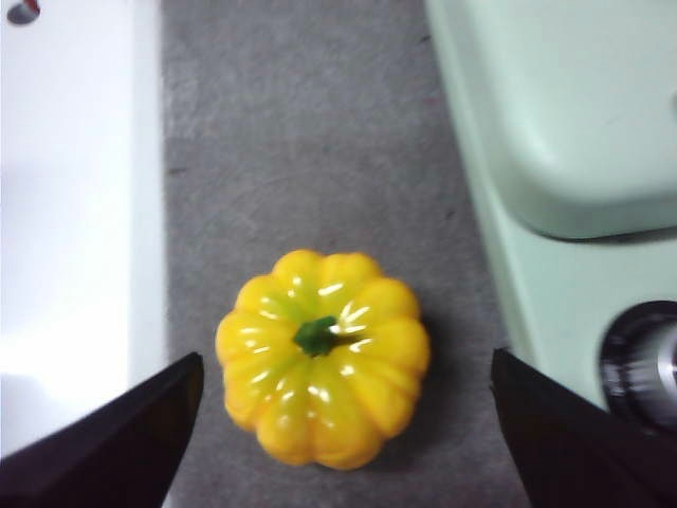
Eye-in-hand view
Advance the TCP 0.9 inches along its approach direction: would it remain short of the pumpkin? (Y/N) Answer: Y
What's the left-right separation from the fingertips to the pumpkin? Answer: left by 0.4 inches
